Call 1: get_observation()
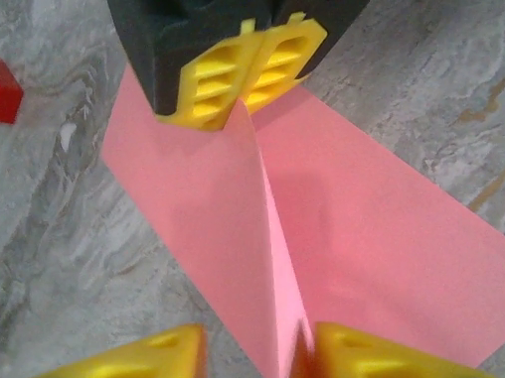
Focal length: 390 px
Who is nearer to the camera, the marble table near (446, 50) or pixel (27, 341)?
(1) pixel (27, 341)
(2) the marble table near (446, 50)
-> 2
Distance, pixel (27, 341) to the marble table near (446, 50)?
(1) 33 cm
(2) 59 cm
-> 1
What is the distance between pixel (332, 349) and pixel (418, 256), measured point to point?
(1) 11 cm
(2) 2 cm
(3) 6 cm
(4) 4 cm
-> 3
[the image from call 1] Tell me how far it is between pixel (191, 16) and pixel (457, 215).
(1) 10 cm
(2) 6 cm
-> 1
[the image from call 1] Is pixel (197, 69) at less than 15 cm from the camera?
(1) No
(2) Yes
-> 2
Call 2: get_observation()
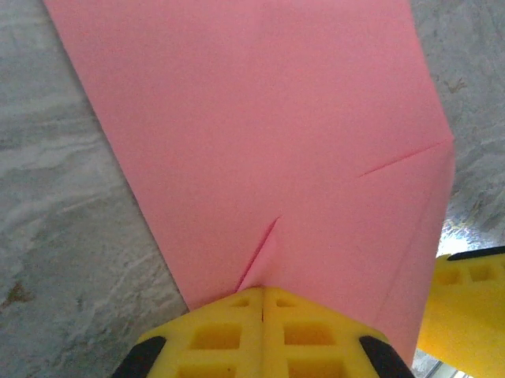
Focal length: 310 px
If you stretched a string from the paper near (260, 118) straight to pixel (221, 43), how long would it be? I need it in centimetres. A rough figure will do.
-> 2 cm
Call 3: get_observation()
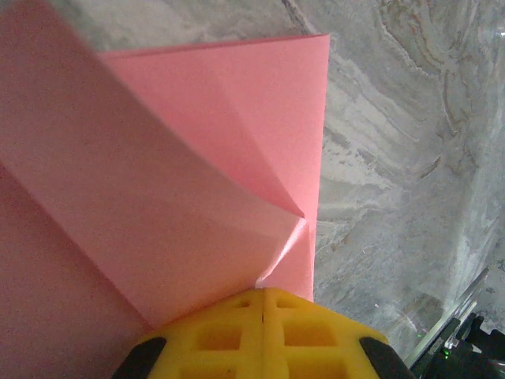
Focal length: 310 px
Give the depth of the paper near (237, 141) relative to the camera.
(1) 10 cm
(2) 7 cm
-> 2
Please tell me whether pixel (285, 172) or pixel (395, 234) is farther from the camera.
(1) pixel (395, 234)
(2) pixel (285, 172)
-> 1
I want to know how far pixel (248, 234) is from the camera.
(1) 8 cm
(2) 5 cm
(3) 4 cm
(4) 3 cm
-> 1
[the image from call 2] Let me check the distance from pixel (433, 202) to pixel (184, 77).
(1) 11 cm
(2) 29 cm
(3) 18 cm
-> 1
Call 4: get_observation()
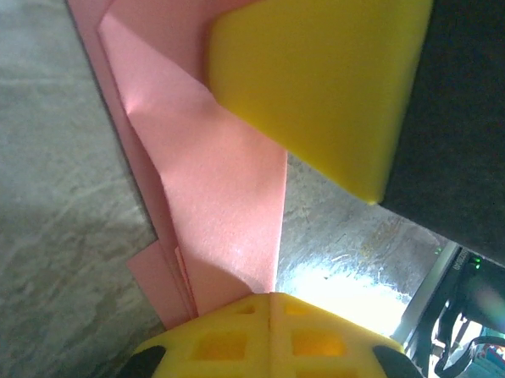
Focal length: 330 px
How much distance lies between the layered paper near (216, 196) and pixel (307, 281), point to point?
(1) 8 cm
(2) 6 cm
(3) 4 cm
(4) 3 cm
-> 2
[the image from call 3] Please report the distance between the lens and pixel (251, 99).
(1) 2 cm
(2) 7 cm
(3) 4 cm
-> 2
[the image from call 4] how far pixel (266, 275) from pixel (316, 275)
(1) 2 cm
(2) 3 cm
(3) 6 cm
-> 2
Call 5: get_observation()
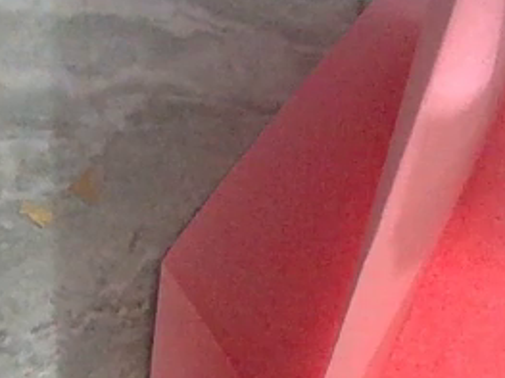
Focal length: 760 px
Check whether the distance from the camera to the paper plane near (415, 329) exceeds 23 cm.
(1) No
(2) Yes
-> 1
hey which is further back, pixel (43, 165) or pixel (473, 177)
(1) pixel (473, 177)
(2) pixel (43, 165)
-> 1
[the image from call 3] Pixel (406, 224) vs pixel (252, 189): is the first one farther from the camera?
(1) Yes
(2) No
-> 1
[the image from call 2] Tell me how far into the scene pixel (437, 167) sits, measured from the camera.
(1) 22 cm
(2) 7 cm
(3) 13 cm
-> 3
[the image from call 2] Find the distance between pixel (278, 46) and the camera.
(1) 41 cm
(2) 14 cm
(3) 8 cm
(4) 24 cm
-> 3
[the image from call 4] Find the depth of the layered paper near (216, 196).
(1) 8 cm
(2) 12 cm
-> 1
